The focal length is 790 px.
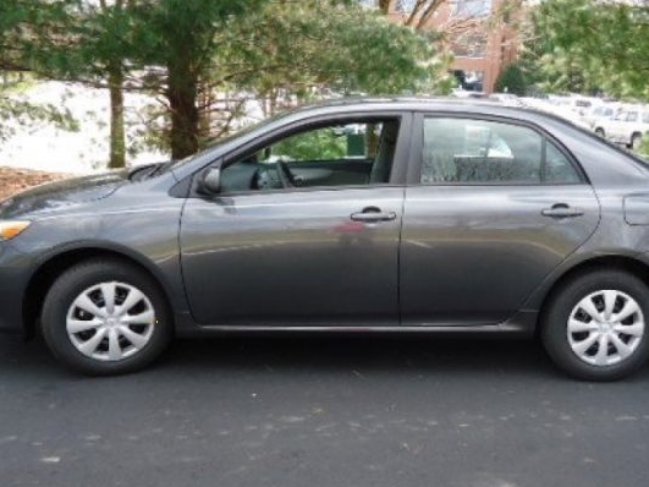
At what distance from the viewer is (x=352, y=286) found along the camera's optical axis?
4.44 meters

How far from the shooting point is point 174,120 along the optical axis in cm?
893

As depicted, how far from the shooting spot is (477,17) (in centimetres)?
1534

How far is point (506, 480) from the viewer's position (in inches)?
132

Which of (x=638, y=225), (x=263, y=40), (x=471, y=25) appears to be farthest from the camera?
(x=471, y=25)

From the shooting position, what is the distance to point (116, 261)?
4543 mm

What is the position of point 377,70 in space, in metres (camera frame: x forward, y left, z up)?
(7.98, -0.54, 1.75)

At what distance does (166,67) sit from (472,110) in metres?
3.84

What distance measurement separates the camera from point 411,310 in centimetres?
448

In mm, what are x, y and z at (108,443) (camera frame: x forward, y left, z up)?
(3772, 1011, -939)

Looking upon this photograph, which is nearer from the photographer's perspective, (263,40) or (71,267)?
(71,267)

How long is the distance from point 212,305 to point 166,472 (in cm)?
122

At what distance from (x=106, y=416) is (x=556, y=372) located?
2548mm

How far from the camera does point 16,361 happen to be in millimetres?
4856

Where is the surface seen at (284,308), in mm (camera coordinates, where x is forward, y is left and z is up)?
(4504, 226, -372)

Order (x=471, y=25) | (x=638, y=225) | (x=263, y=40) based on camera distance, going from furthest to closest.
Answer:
(x=471, y=25)
(x=263, y=40)
(x=638, y=225)

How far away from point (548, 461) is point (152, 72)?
573 cm

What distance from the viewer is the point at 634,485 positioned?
10.8 ft

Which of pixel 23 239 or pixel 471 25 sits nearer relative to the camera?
pixel 23 239

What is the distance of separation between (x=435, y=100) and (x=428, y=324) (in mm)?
1337

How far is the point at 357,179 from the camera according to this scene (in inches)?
186

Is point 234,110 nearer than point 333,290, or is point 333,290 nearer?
point 333,290

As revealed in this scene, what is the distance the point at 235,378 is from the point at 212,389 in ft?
0.66
